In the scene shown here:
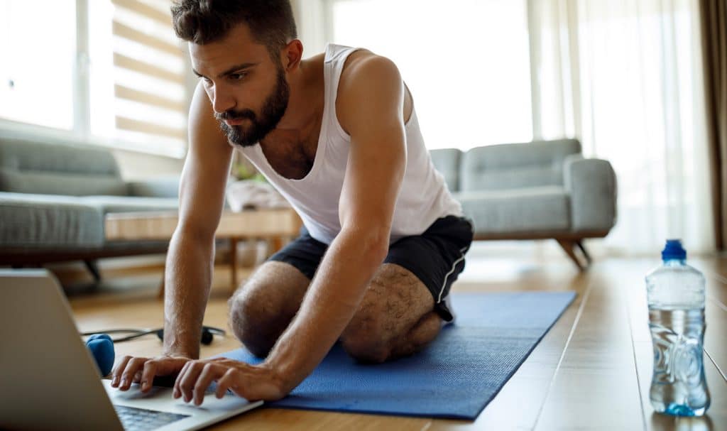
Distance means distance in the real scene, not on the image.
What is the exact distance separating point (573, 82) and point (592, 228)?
1893 mm

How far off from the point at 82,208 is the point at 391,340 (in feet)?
7.09

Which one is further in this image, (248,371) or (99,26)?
(99,26)

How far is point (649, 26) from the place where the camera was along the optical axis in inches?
182

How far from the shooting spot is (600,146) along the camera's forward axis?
471 centimetres

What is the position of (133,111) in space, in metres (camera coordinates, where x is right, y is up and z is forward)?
(-1.63, 0.73, 4.56)

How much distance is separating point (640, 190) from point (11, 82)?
4141 millimetres

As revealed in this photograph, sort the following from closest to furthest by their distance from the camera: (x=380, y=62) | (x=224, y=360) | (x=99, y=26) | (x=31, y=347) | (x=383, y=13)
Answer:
(x=31, y=347), (x=224, y=360), (x=380, y=62), (x=99, y=26), (x=383, y=13)

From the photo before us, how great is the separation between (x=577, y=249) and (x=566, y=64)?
1393 mm

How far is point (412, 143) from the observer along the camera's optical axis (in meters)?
1.44

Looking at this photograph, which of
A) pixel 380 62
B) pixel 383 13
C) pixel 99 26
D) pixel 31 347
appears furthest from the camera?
pixel 383 13

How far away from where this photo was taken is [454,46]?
5250 mm

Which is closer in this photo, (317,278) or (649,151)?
(317,278)

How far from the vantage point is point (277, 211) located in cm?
256

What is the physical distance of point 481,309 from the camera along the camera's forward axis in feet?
6.66

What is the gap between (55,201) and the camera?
9.14 ft

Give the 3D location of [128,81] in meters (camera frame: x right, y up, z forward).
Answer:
(-1.64, 0.94, 4.49)

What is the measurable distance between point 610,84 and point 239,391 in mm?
4481

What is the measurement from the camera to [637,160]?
463 centimetres

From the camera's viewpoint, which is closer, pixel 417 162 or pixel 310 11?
pixel 417 162

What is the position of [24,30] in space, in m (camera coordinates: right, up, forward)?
(-1.98, 1.08, 3.76)

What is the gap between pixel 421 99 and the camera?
5.35 m

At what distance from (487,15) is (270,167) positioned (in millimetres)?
4289
